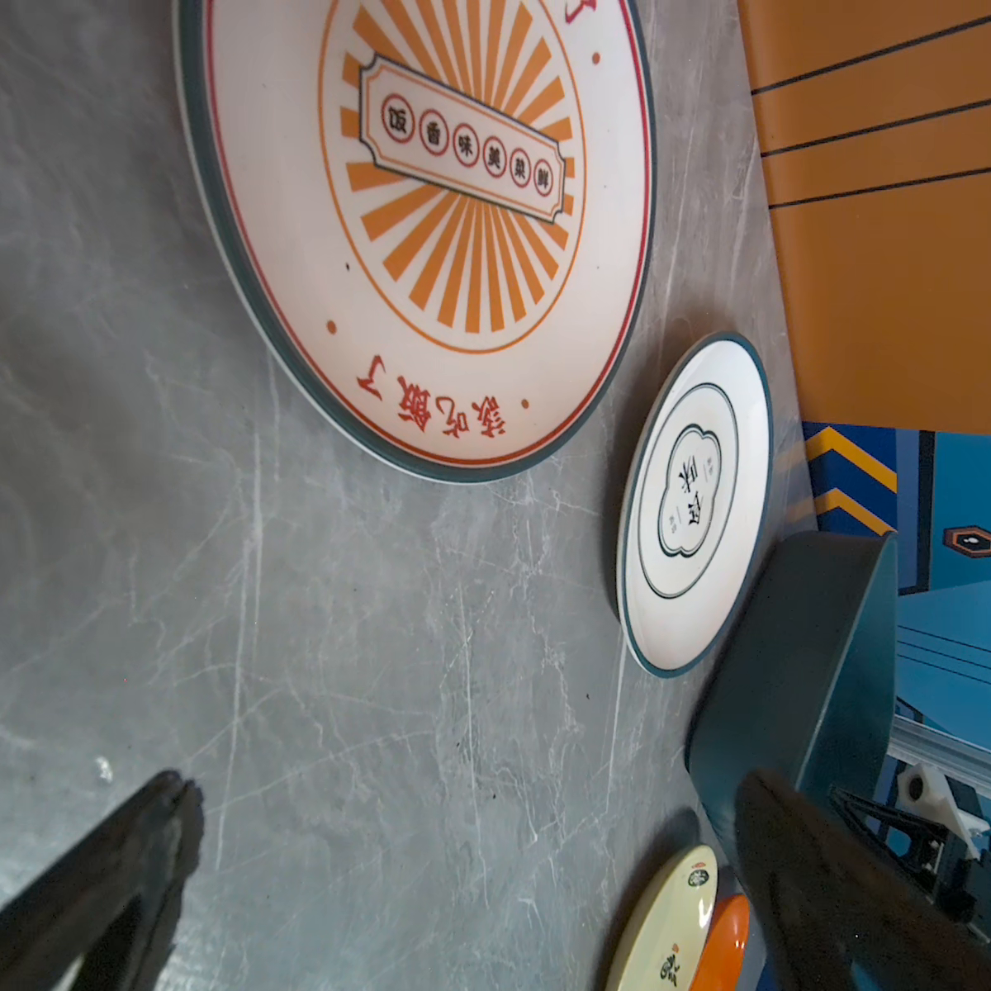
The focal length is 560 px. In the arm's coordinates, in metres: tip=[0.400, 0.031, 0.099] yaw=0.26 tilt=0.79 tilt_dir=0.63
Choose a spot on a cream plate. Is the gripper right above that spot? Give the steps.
Cream plate: at (422, 149)
Spot straight below the gripper: (247, 631)
Gap right in the picture ≈ 0.059 m
Gap up in the picture ≈ 0.126 m
Picture right, in the arm's axes = (cos(yaw), sin(yaw)) = (cos(0.26), sin(0.26)) = (0.966, 0.257)
Picture up, in the arm's axes = (-sin(yaw), cos(yaw)) = (-0.257, 0.966)
Move = gap right × picture right + gap up × picture up = 0.059 × (0.966, 0.257) + 0.126 × (-0.257, 0.966) = (0.025, 0.137) m
Goal = tip + move = (0.400, 0.031) + (0.025, 0.137) = (0.425, 0.168) m
Distance to move = √(0.025² + 0.137²) = 0.139 m
Lined up (within 0.02 m)? 0.139 ≥ 0.02, so no
